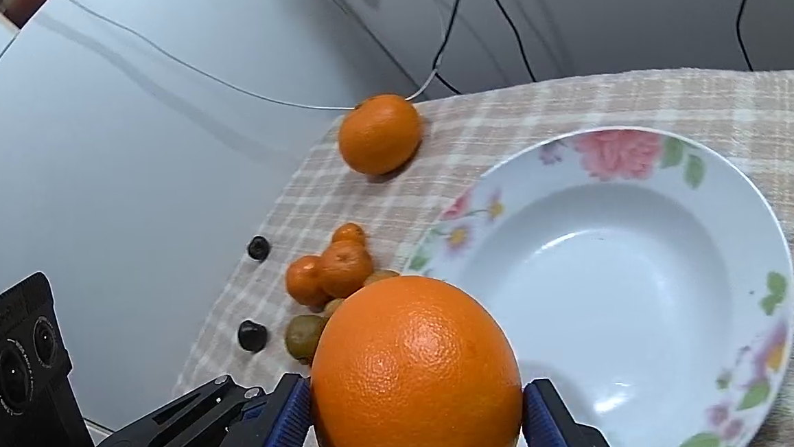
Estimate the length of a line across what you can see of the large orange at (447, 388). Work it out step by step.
Physical size ≈ 5.8 cm
Endpoints: (312, 397), (521, 384)
Size in pixels = √((521 - 312)² + (397 - 384)²) = 209 px
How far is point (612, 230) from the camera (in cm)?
18.1
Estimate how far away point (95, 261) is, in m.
0.359
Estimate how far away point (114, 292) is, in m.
0.378
